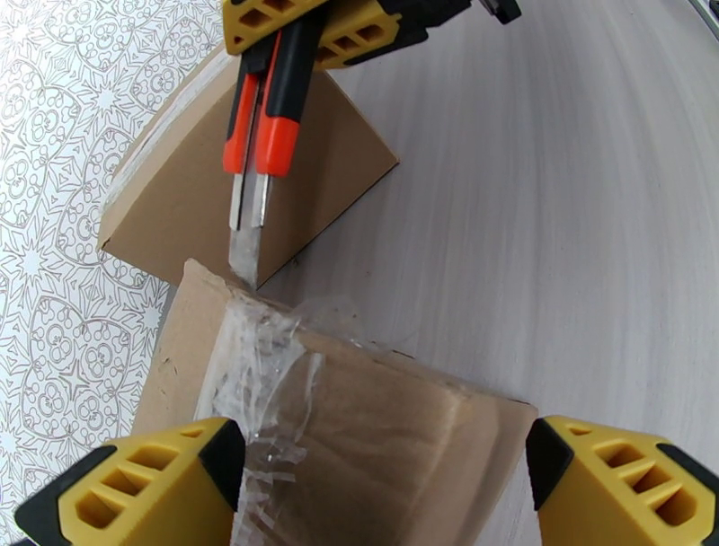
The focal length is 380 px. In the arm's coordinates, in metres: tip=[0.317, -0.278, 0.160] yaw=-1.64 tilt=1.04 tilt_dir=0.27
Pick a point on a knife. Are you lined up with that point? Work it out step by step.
Knife: at (279, 135)
Spot straight below the gripper: (503, 435)
Error right in the picture ≈ -0.023 m
Error up in the picture ≈ 0.093 m
Picture right, in the arm's axes = (cos(yaw), sin(yaw)) = (cos(-1.64), sin(-1.64)) = (-0.069, -0.998)
Picture up, in the arm's axes = (-sin(yaw), cos(yaw)) = (0.998, -0.069)
Move = error right * picture right + error up * picture up = -0.023 * (-0.069, -0.998) + 0.093 * (0.998, -0.069) = (0.094, 0.017) m
Goal = tip + move = (0.317, -0.278) + (0.094, 0.017) = (0.411, -0.261) m
Distance to move = sqrt(0.094^2 + 0.017^2) = 0.096 m
Lined up (within 0.02 m)? 0.096 >= 0.02, so no
